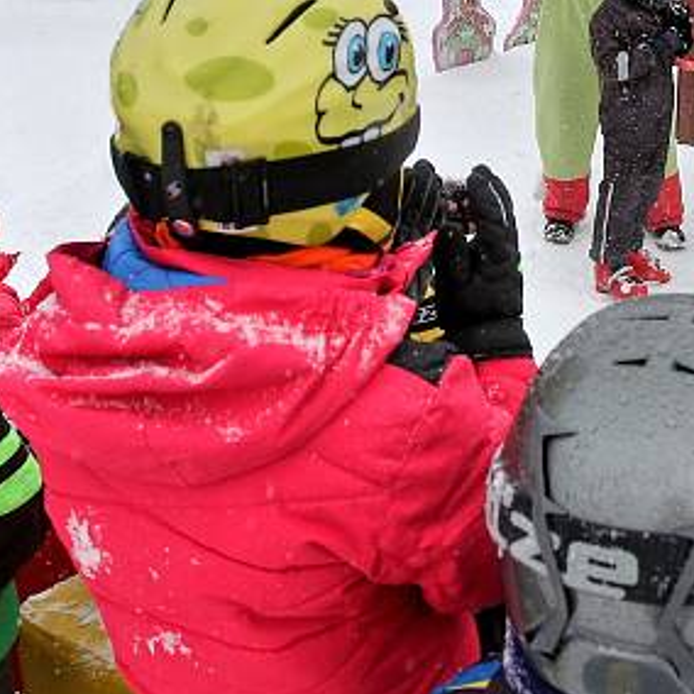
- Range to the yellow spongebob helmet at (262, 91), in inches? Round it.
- The yellow spongebob helmet at (262, 91) sits about 45 inches away.
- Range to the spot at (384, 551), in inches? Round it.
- The spot at (384, 551) sits about 45 inches away.
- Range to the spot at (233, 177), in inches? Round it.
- The spot at (233, 177) sits about 45 inches away.
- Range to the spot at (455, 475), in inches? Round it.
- The spot at (455, 475) sits about 45 inches away.
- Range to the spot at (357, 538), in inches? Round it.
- The spot at (357, 538) sits about 45 inches away.
